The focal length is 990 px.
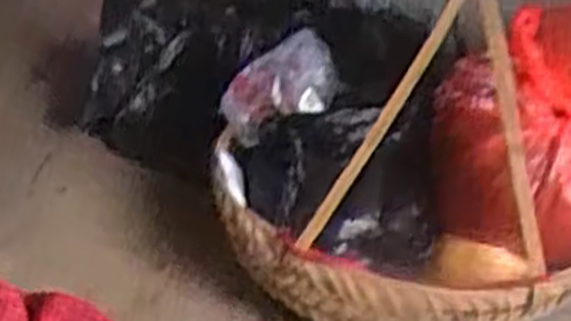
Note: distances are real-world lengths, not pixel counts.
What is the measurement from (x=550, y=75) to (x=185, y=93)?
23.71 inches

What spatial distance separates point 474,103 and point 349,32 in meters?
0.250

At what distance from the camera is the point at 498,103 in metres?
0.986

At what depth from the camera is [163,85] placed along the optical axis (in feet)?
4.643

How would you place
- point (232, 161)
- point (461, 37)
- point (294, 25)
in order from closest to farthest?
point (461, 37) → point (232, 161) → point (294, 25)

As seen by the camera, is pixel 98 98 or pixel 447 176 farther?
pixel 98 98

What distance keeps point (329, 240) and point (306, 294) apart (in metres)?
0.088

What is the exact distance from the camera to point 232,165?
1152 millimetres

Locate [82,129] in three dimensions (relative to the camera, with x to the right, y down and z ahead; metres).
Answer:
(-0.308, -0.047, 1.525)

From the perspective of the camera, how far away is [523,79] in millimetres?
1019

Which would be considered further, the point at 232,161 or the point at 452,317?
the point at 232,161

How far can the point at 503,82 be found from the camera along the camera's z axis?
99.1 cm

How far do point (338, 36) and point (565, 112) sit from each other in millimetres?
361

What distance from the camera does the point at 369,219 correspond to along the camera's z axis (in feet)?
3.434

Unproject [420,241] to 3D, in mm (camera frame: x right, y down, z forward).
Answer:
(144, 87, 1064)

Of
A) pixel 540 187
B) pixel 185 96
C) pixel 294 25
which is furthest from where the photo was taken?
pixel 185 96

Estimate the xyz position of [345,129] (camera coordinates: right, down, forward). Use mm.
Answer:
(62, -32, 1029)

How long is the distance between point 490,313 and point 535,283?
58 millimetres

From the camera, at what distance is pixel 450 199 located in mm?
1123

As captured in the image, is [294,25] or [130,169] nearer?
[294,25]

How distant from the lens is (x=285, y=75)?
110.0 cm

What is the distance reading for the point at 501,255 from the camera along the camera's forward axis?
1041 mm

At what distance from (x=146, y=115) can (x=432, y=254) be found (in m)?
0.548
